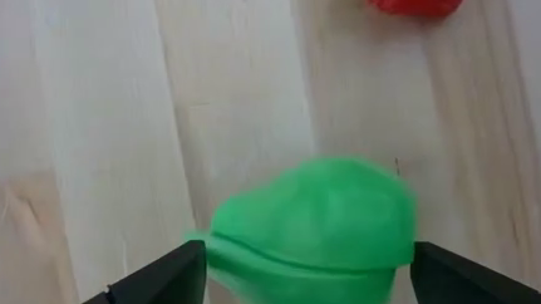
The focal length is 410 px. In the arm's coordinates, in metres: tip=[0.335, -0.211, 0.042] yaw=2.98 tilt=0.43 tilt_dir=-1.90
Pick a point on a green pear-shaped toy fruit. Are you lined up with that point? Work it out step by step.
Green pear-shaped toy fruit: pixel (314, 245)
Going straight down, the gripper lands at: (310, 258)
Gap right in the picture ≈ 0.001 m
Gap up in the picture ≈ 0.003 m
Picture right, in the arm's axes = (cos(yaw), sin(yaw)) = (cos(2.98), sin(2.98)) = (-0.987, 0.161)
Picture up, in the arm's axes = (-sin(yaw), cos(yaw)) = (-0.161, -0.987)
Move = gap right × picture right + gap up × picture up = 0.001 × (-0.987, 0.161) + 0.003 × (-0.161, -0.987) = (-0.001, -0.003) m
Target = tip + move = (0.335, -0.211) + (-0.001, -0.003) = (0.334, -0.214) m
Length of the move = √((-0.001)² + (-0.003)²) = 0.003 m
Lined up (within 0.02 m)? 0.003 < 0.02, so yes
